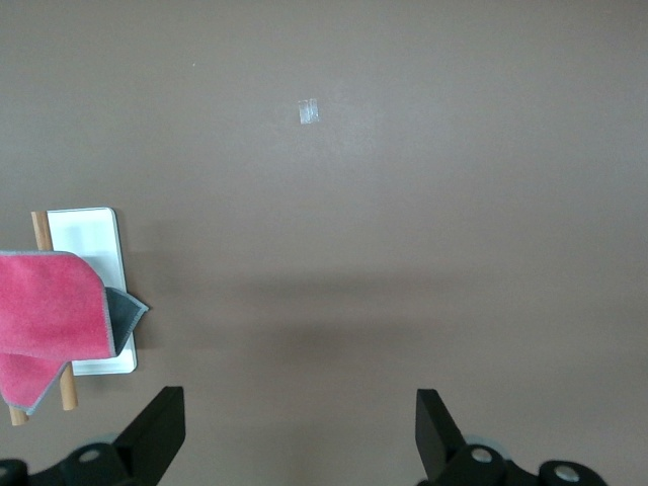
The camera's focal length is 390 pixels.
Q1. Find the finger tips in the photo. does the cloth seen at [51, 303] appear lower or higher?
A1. higher

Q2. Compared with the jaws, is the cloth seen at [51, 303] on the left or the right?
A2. left

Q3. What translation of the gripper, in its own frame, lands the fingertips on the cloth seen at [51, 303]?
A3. left: 30.5 centimetres / down: 2.6 centimetres / forward: 27.7 centimetres

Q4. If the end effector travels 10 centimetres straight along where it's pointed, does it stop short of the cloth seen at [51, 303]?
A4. yes

